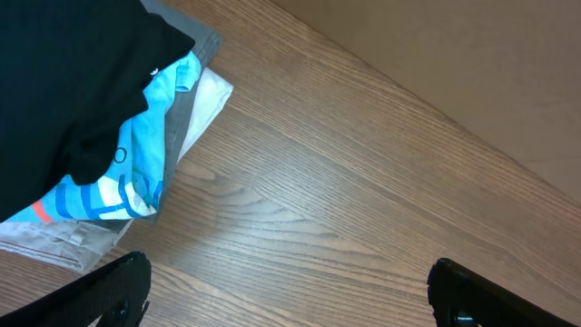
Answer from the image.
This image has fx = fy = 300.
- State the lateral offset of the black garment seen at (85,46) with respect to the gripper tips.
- 6.1 in to the left
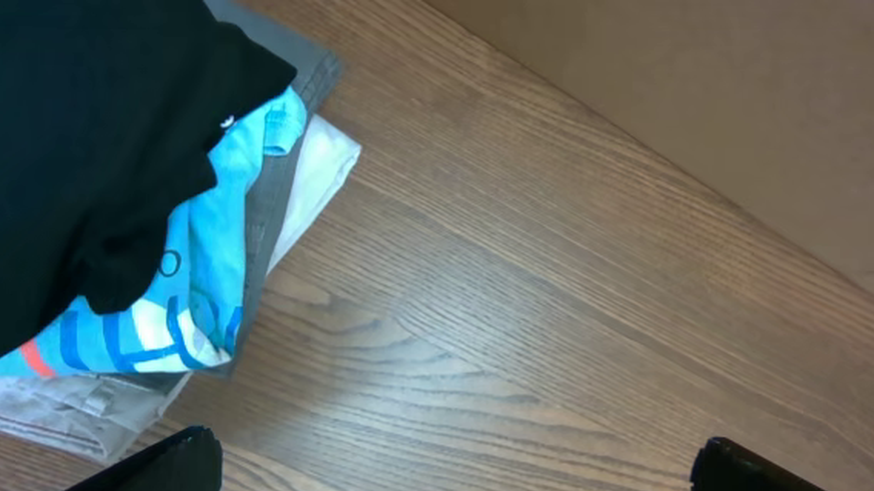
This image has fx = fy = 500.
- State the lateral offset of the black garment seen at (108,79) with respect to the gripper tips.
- 6.2 in to the left
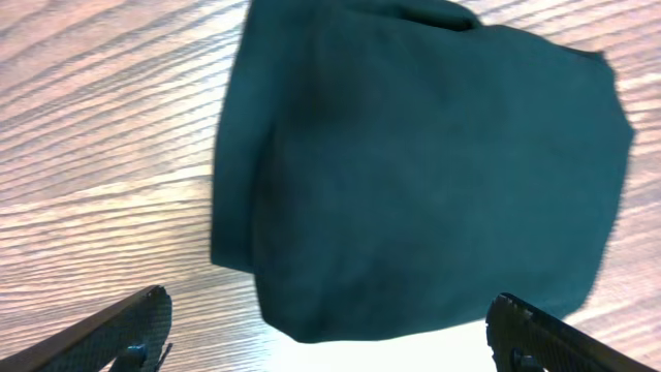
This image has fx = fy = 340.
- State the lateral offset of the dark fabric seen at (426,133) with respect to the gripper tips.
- 2.2 in to the right
